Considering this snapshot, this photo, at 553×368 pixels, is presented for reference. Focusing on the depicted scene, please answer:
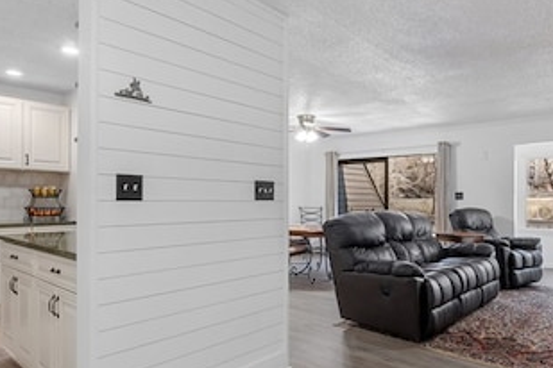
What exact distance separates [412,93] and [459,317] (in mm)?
2814

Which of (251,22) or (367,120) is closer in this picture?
(251,22)

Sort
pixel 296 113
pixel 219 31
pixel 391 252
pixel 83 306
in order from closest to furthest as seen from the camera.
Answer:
pixel 83 306
pixel 219 31
pixel 391 252
pixel 296 113

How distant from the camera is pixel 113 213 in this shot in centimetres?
210

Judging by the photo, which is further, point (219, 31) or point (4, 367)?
point (4, 367)

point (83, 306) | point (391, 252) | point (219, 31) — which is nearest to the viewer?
point (83, 306)

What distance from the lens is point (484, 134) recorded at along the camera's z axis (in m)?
7.26

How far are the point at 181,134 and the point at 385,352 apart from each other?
2192 mm

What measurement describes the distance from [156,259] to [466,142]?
6.66 meters

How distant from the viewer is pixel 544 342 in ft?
10.7

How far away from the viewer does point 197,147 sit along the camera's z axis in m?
2.48

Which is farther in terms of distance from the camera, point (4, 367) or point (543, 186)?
point (543, 186)

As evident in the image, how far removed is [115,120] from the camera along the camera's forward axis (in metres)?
2.12

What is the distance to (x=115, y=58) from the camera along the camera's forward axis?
2.13 m

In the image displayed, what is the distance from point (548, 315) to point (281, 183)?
306 cm

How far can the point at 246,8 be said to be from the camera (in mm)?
2810

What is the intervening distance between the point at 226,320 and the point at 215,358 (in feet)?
0.71

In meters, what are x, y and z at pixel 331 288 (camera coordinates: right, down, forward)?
(0.74, 1.36, 5.49)

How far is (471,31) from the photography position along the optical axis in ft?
11.1

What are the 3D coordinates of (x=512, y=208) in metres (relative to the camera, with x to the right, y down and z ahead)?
(3.94, 0.42, 6.91)

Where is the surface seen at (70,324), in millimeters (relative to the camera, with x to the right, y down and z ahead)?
(-1069, 750, 2357)

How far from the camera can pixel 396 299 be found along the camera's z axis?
138 inches

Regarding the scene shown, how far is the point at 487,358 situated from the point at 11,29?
14.2ft
